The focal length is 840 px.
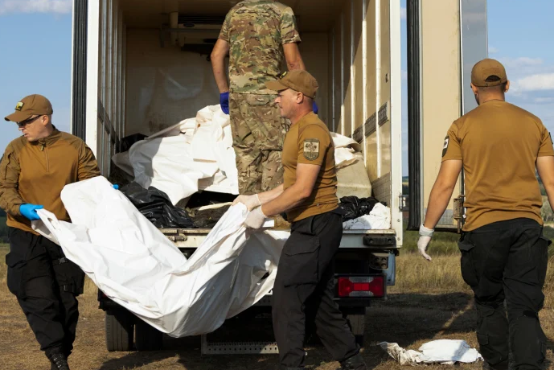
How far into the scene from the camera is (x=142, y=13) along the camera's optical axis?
842 centimetres

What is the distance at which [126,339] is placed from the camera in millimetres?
6261

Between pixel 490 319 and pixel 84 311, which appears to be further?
pixel 84 311

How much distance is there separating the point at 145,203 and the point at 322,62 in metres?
3.66

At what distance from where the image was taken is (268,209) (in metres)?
4.38

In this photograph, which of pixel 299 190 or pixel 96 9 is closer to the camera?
pixel 299 190

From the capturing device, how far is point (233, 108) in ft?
19.6

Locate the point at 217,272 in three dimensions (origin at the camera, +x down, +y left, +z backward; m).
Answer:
(0.48, 0.32, -4.54)

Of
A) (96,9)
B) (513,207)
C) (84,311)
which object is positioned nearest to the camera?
(513,207)

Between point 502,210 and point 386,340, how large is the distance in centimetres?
303

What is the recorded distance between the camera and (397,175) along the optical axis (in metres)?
5.77

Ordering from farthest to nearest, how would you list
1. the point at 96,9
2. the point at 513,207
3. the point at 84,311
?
the point at 84,311 → the point at 96,9 → the point at 513,207

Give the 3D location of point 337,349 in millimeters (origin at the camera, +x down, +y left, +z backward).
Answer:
(887, -325, -4511)

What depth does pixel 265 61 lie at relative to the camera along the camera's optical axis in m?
5.96

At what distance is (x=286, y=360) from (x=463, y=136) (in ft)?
4.82

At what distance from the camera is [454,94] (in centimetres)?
621

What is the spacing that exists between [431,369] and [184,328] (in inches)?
70.1

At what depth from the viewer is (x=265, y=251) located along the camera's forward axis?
5.01 meters

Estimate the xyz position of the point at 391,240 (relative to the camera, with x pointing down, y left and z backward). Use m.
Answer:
(0.37, -0.76, -5.56)

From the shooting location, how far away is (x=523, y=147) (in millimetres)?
4167

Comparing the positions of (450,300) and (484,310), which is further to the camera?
(450,300)

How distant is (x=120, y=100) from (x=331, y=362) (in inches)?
136

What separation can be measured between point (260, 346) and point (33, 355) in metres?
1.96
